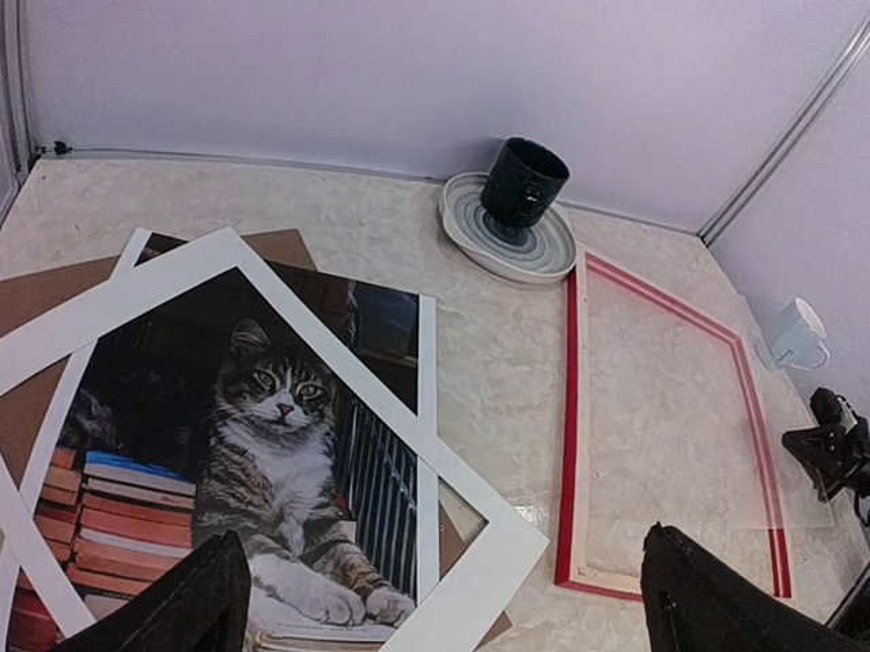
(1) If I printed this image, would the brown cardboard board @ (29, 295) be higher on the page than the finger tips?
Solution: Yes.
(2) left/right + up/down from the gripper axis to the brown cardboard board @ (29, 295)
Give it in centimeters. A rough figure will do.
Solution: Left 34 cm, down 2 cm.
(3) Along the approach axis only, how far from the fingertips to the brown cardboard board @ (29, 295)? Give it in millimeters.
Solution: 224 mm.
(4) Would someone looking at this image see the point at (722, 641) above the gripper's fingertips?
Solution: No.
